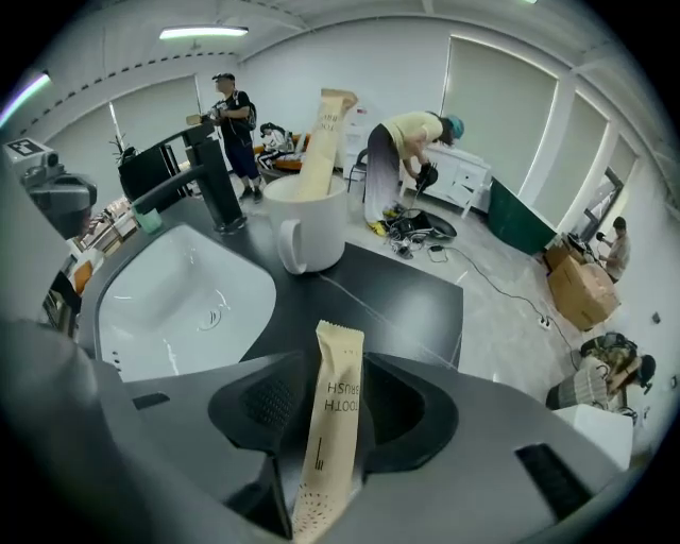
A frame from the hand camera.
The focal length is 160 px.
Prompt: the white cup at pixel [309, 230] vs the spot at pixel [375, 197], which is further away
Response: That's the spot at pixel [375, 197].

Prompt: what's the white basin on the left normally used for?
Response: It's normally used for washing hands and face with running water.

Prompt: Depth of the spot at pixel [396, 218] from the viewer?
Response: 1.465 metres.

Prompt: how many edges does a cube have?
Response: A cube has 12 edges.

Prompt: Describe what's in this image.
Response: A fisheye view of a bright room with a dark countertop holding a white sink and a mug, a paper packet in the gripper, and several people in the background.

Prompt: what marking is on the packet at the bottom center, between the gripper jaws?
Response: The word TOOTHBRUSH, upside down, plus small dark specks near the bottom end.

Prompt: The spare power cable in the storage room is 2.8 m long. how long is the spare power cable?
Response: The spare power cable is 2.8 m long.

